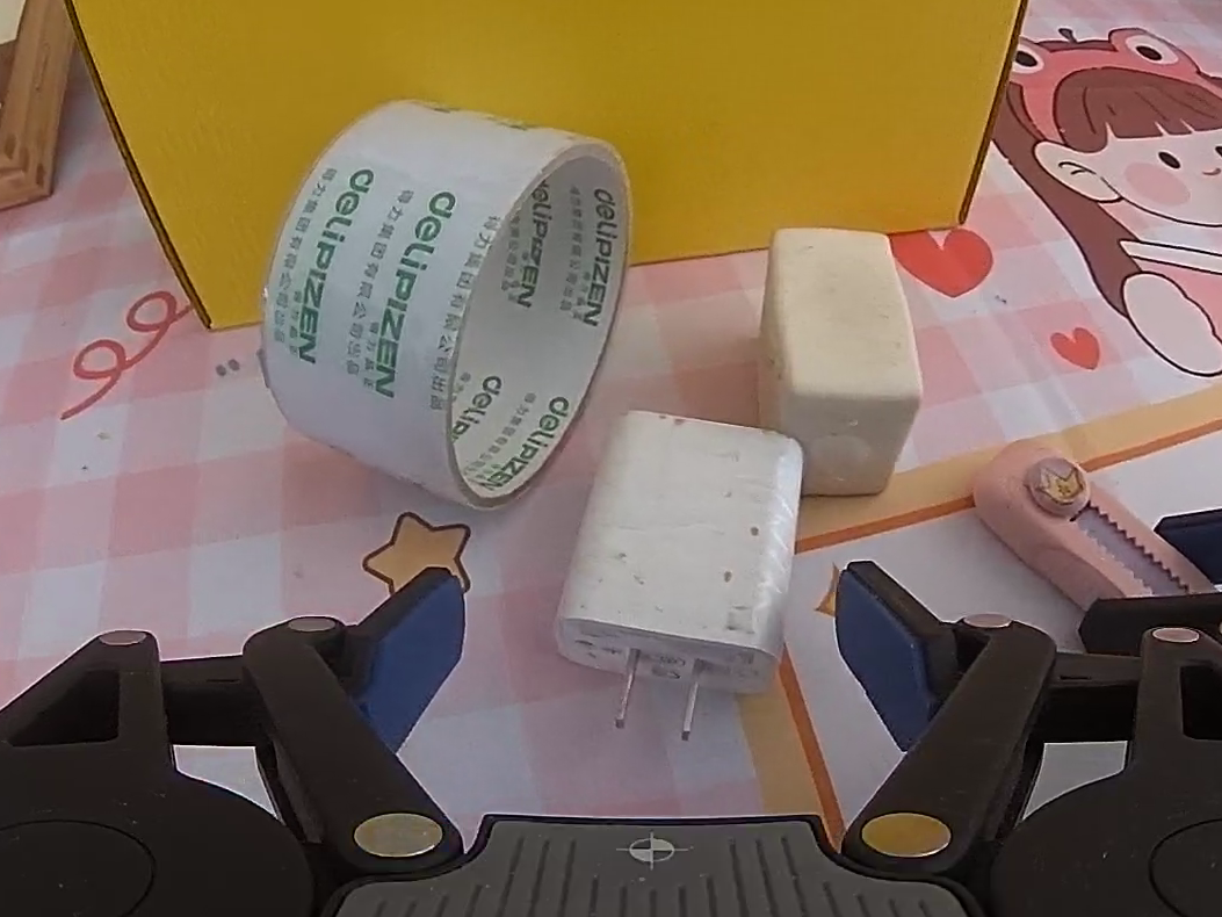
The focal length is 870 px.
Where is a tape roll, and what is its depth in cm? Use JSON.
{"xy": [450, 259], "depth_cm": 14.5}
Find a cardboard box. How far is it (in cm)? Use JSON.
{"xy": [792, 44], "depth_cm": 20.3}
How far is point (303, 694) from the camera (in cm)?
8.0
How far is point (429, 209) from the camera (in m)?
0.148
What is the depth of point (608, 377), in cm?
22.6
